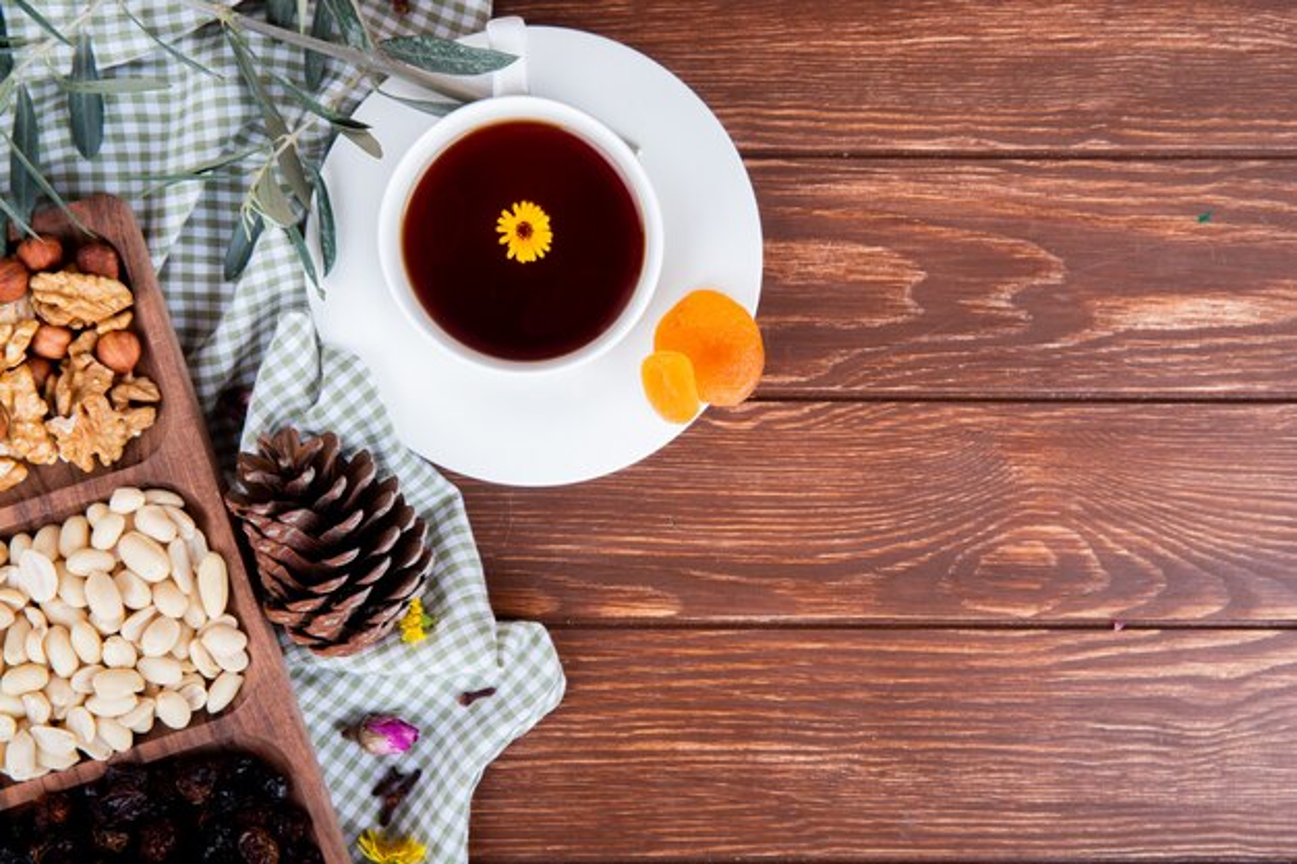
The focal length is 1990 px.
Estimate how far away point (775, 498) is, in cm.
72.2
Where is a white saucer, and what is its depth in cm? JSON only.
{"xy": [587, 392], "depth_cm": 66.9}
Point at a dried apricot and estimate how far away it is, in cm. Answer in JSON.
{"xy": [715, 344], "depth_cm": 65.4}
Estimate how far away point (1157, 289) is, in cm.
71.9
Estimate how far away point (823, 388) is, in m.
0.717
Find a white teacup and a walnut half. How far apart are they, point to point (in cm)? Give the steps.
White teacup: at (487, 119), depth ≈ 65.0 cm
Walnut half: at (77, 299), depth ≈ 64.5 cm
Gap across the image ≈ 14.5 cm
Depth gap = 65.0 - 64.5 = 0.5 cm
Distance = sqrt(gap across the image^2 + depth gap^2) = sqrt(14.5^2 + 0.5^2) = 14.5 cm
